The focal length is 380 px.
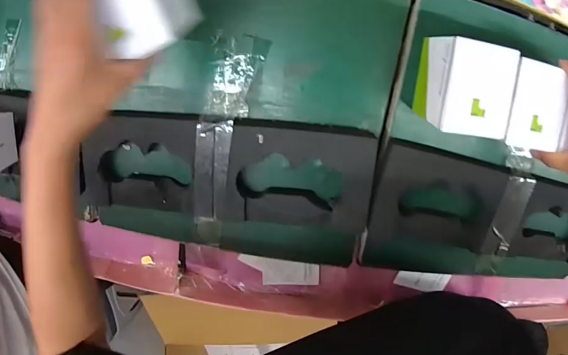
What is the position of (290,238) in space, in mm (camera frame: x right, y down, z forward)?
(8, 81, 501)

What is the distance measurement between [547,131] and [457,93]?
120 millimetres

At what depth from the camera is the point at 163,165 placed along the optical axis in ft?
1.602

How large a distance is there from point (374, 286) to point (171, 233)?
1.180 feet

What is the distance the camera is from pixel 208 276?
678mm

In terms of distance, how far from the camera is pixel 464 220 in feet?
1.639

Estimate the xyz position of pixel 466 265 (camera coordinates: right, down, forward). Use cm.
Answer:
(27.4, 13.9, 52.5)

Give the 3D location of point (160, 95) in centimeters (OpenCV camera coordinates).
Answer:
(-17.0, -10.7, 48.9)

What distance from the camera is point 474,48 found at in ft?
1.054

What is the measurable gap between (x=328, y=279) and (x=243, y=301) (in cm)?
16.9

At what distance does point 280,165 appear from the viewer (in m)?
0.502

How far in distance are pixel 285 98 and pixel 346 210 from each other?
160mm

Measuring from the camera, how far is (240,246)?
1.694ft

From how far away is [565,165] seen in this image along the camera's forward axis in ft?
1.103

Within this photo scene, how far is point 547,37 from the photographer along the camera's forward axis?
0.405m

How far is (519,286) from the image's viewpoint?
644mm
